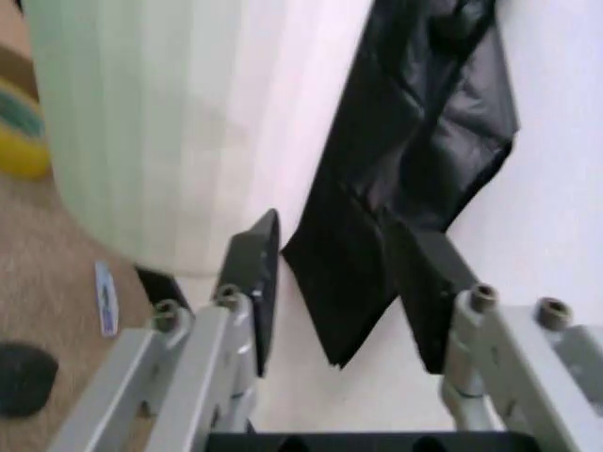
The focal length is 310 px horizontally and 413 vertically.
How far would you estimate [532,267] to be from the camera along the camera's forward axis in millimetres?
344

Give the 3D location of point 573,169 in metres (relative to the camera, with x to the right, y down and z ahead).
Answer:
(0.310, -0.051, 0.341)

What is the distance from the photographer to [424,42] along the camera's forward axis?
0.382 metres

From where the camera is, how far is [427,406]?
1.205 feet

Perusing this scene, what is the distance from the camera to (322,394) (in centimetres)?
40.9

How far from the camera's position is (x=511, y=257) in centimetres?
35.2

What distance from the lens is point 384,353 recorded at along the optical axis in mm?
388

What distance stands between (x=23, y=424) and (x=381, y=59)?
487 millimetres

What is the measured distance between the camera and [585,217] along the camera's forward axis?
13.12 inches

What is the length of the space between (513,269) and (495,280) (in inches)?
0.81

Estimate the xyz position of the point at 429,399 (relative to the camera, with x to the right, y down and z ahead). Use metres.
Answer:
(0.158, 0.154, 0.367)

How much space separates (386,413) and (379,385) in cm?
2.6

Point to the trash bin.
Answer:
(141, 123)

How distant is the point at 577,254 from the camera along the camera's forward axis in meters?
0.332

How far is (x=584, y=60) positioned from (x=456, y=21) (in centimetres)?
14.5
